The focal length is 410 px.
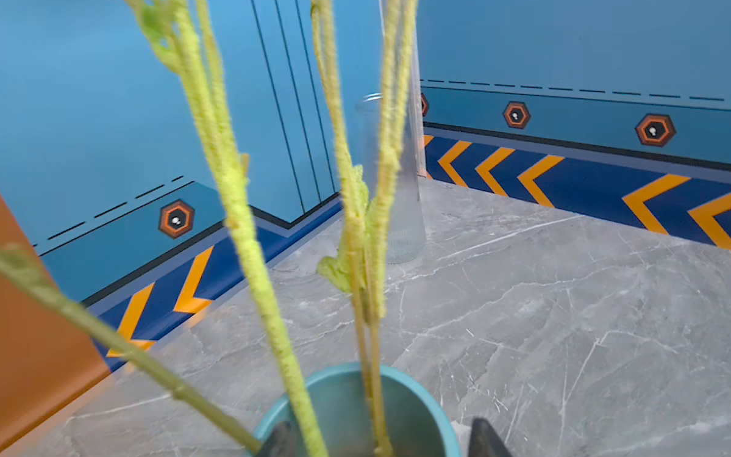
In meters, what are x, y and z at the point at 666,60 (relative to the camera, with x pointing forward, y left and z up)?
(0.495, -0.383, 0.201)

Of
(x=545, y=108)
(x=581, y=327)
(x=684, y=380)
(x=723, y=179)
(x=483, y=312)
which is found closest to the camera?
(x=684, y=380)

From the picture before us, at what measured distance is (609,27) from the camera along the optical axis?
519 mm

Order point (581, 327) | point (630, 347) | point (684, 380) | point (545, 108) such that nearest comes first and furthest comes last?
point (684, 380) < point (630, 347) < point (581, 327) < point (545, 108)

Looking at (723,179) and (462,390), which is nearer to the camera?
(462,390)

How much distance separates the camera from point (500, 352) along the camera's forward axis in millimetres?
419

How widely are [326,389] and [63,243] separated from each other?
417 mm

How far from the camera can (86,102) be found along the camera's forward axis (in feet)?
1.402

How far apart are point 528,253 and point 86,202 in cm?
52.4

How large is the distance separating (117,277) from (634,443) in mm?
542

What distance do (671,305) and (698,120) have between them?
238 mm

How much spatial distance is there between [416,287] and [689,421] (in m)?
0.286

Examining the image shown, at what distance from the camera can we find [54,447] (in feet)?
1.371

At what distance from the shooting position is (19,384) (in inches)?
17.65

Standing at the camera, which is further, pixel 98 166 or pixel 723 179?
pixel 723 179

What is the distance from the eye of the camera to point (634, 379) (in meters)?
0.372

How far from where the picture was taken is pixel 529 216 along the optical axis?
60.3 centimetres

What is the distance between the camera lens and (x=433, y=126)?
784 millimetres

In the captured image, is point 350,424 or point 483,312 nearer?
point 350,424

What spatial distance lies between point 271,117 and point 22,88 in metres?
0.277

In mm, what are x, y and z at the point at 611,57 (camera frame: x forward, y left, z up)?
(533, -336, 218)

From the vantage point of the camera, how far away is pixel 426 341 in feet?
1.466

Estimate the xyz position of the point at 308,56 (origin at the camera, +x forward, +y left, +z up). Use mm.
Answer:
(614, 86, 245)
